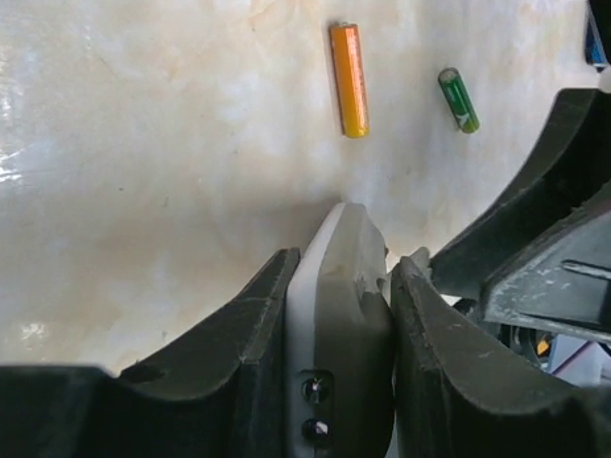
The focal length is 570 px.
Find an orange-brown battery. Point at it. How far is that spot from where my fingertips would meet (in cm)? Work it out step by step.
Where the fingertips would meet: pixel (341, 271), depth ≈ 14.9 cm
Orange-brown battery: pixel (342, 32), depth ≈ 21.0 cm
Ahead = object depth − fingertip depth = 21.0 − 14.9 = 6.1 cm
Right of the fingertips ≈ 0.0 cm
Down from the fingertips ≈ -8.0 cm
Total distance = √(ahead² + right² + down²) = √(6.1² + 0.0² + (-8.0)²) = 10.1 cm
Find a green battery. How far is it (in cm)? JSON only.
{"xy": [450, 81], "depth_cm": 28.9}
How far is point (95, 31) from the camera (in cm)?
14.0
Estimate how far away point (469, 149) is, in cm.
33.3
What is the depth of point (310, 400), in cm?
10.3
